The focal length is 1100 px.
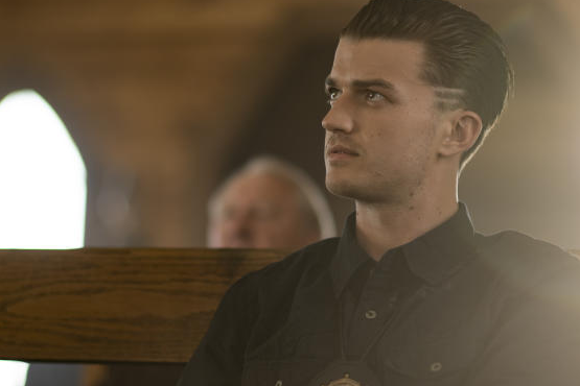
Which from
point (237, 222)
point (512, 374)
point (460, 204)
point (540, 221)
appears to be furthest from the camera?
point (540, 221)

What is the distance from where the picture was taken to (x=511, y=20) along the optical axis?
605 cm

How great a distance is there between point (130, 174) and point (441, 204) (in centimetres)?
503

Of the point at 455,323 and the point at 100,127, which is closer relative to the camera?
the point at 455,323

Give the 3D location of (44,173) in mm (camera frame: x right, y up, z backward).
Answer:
(-1479, 117, -6532)

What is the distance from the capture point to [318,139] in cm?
612

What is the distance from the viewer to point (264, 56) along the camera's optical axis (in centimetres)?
624

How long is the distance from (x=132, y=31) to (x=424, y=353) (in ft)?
17.8

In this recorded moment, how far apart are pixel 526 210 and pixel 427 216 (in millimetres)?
4647

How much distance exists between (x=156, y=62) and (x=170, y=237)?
1050 mm

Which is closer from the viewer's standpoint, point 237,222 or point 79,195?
point 237,222

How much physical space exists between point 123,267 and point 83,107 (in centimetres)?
495

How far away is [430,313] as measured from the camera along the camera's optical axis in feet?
4.17

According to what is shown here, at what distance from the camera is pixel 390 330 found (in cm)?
127

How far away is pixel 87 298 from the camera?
1554 mm

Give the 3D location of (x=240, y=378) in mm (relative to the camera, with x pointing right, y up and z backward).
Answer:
(-61, -229, -1348)

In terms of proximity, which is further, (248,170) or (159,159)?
(159,159)

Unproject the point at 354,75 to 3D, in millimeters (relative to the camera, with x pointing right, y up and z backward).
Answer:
(76, 138, -1294)

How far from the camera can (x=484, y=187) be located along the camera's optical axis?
5905 millimetres

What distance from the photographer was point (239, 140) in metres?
6.23

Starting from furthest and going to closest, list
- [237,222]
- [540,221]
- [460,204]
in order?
[540,221] > [237,222] > [460,204]

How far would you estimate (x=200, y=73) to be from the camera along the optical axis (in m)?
6.31

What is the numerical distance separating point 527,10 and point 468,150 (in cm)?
488
